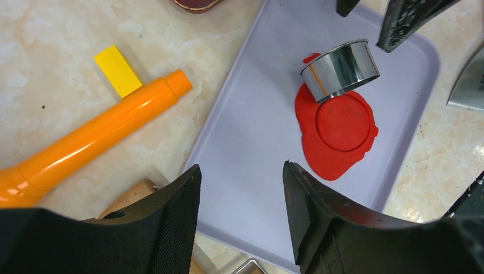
**Which object has the larger distance to the gripper's fingertips, the wooden rolling pin @ (145, 188) or the orange cylinder @ (29, 179)?**
The orange cylinder

**gripper moves left: farther from the yellow block @ (123, 78)? Yes or no?**
No

**Which vertical direction in the frame gets the yellow block @ (123, 78) over to the orange cylinder @ (29, 179)?**
Down

